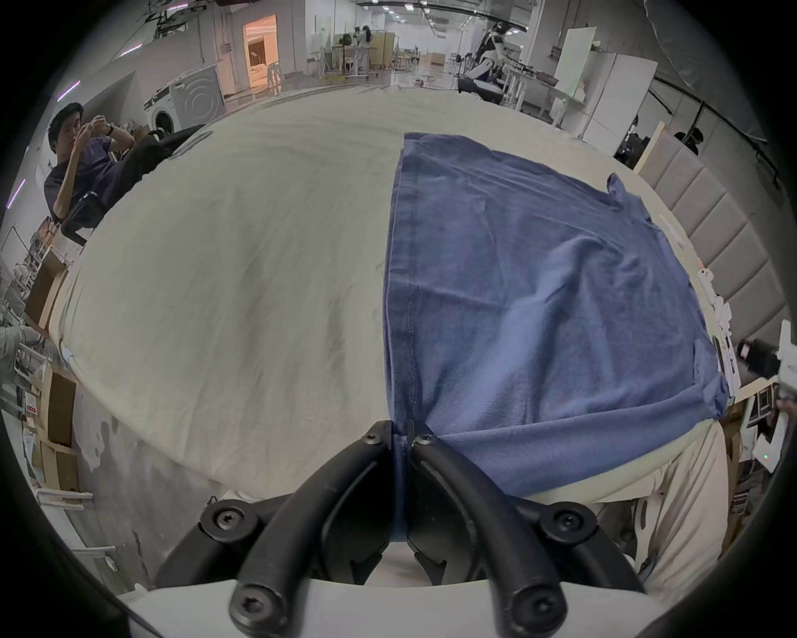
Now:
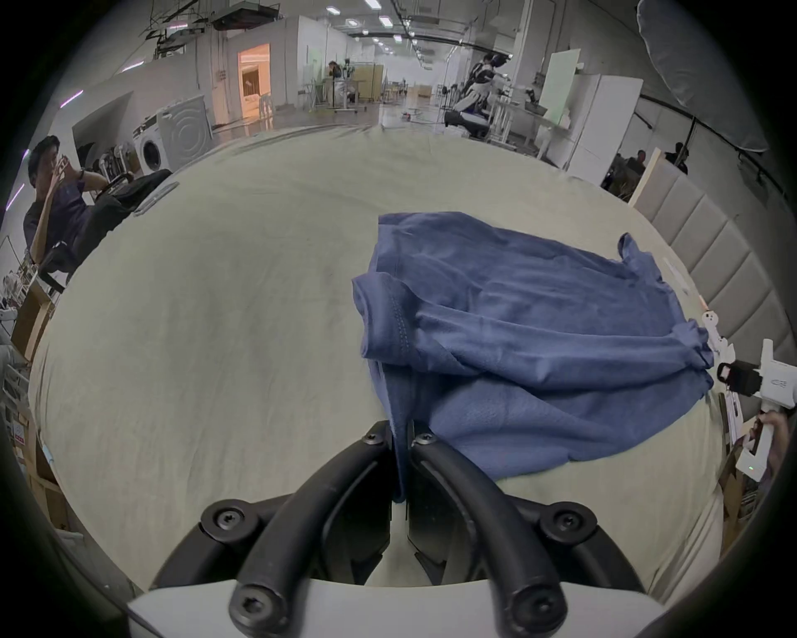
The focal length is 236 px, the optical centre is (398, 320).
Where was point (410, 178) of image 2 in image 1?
[427, 120]
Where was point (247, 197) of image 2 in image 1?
[291, 129]
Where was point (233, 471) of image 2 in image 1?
[295, 261]
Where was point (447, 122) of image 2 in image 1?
[461, 89]
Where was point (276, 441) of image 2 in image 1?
[335, 239]
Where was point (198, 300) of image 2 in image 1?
[264, 181]
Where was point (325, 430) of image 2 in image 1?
[374, 231]
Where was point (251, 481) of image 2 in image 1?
[311, 264]
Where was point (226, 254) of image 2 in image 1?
[284, 158]
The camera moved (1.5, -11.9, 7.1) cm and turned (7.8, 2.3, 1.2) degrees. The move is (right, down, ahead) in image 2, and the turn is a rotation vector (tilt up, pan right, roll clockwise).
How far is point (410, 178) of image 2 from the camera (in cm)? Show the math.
Match in image 1: (427, 120)
Lens distortion: too large to triangulate
Estimated depth ≈ 35.8 cm
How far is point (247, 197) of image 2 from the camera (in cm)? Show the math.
Match in image 1: (291, 129)
Lens distortion: too large to triangulate
Estimated depth ≈ 29.6 cm
